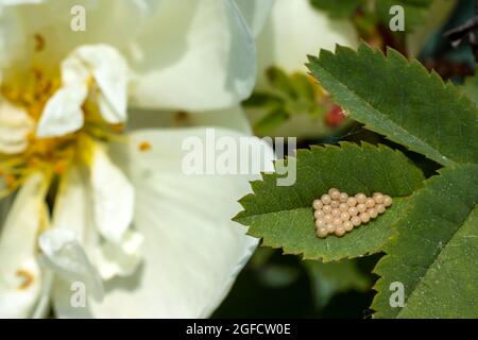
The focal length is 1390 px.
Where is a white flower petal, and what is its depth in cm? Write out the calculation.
Location: (181, 233)
Edges: (168, 316), (193, 129)
Size in pixels = sqrt((193 - 168)^2 + (316 - 129)^2) = 189 px
Real size ≈ 2.3 cm
Depth = focal length * real size / size in pixels = 1390 * 2.3 / 189 = 16.9 cm
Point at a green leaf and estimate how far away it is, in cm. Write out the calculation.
Location: (316, 181)
Edges: (237, 221), (417, 170)
Size in pixels = sqrt((417 - 237)^2 + (221 - 170)^2) = 187 px
Real size ≈ 1.8 cm
Depth = focal length * real size / size in pixels = 1390 * 1.8 / 187 = 13.4 cm
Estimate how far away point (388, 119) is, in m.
0.138
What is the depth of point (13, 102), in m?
0.171
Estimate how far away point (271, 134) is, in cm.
17.1
